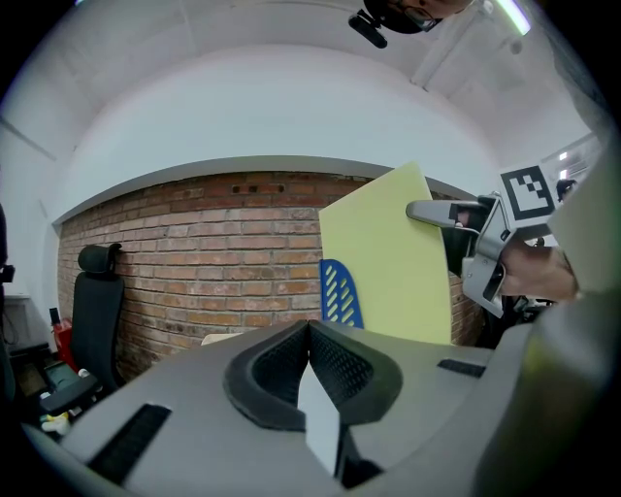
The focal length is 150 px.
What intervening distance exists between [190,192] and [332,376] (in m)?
0.775

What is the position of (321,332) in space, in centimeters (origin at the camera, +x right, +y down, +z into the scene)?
(0.8, 5.4, 8.8)

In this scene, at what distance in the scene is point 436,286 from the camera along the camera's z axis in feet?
0.514

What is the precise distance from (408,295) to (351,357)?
0.171m

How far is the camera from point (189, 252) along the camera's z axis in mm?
491

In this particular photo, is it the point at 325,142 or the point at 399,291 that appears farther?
the point at 325,142

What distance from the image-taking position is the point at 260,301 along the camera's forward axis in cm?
50.5

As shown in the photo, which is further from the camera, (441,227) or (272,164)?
(272,164)

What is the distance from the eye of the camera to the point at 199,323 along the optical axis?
45.8cm

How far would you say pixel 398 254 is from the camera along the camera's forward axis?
200 millimetres

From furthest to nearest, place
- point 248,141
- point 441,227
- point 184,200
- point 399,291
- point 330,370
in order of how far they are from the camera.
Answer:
point 184,200 → point 248,141 → point 399,291 → point 441,227 → point 330,370

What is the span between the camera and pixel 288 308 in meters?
0.515

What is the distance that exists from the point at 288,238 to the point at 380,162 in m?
0.482

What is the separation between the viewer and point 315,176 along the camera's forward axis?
1.982 feet

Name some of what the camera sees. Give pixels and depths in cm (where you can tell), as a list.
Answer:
- holder (341,296)
- folder (383,261): 21.6 cm

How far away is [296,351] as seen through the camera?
0.087m

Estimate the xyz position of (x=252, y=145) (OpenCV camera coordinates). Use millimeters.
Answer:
(-201, -375, 441)

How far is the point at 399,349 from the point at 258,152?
58.6cm
